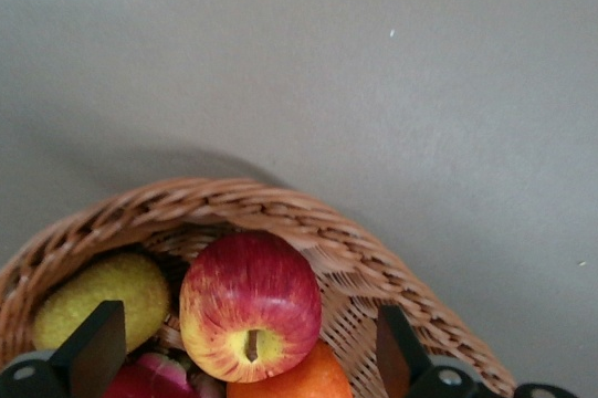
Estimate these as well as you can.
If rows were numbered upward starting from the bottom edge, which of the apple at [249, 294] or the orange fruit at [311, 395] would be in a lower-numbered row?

the orange fruit

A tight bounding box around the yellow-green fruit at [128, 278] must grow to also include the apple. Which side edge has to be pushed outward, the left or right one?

right

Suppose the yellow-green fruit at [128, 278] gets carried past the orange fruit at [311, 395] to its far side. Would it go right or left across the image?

right

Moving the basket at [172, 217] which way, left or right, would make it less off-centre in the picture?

right

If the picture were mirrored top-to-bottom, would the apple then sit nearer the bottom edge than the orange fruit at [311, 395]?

yes

